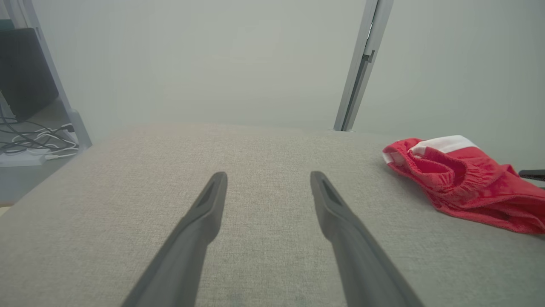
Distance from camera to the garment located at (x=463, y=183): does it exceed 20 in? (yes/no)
no
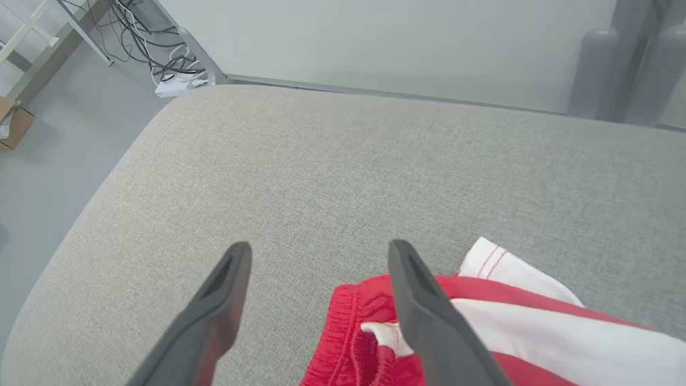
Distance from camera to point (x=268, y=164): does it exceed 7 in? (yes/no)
yes
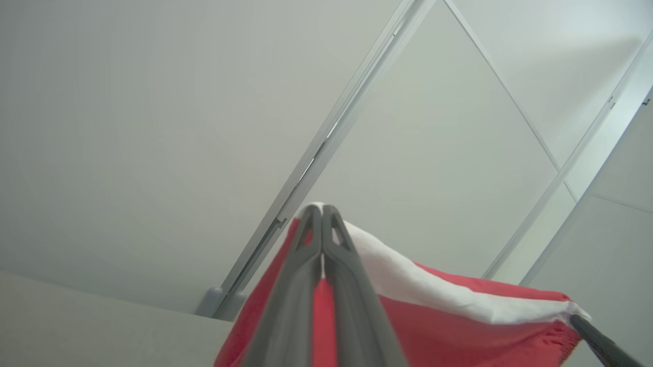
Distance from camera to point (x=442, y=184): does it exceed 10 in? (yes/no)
yes
